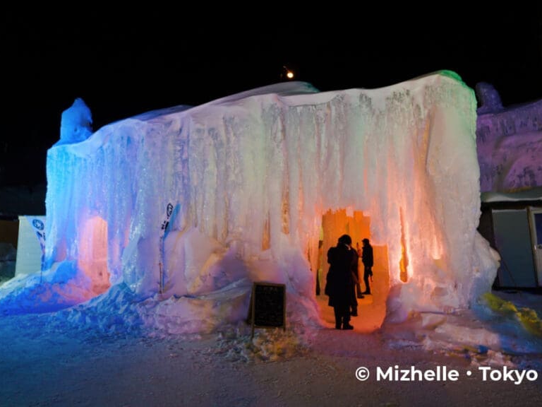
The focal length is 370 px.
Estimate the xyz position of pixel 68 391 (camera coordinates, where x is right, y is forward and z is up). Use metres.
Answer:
(-1.92, 3.46, -1.79)

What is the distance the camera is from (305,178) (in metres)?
7.51

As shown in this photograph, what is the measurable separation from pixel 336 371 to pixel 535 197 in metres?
8.39

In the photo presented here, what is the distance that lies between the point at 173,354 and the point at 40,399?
172 cm

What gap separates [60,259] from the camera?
10.3m

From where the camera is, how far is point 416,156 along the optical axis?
6.65 m

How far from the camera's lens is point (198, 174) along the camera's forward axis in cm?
794

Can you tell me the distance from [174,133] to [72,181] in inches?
166

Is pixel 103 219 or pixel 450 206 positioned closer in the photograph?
pixel 450 206

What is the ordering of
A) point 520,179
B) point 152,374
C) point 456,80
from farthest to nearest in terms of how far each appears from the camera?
point 520,179, point 456,80, point 152,374

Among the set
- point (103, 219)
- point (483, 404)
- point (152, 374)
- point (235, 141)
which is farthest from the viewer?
point (103, 219)

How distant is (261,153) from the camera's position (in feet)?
25.0

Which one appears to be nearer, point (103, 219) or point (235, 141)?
point (235, 141)

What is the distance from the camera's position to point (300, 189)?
24.9 feet

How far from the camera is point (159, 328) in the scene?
5999 mm

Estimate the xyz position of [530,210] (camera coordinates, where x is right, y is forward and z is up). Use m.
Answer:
(6.78, 9.68, -0.19)

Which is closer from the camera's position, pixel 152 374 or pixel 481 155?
pixel 152 374

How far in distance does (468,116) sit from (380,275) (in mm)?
5183

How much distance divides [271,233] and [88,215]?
557cm

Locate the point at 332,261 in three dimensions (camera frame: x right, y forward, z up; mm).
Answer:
(984, 5940, -940)

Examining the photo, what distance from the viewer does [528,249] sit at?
961 centimetres

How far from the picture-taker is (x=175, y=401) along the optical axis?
3.26m

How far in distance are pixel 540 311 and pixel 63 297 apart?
34.2 feet
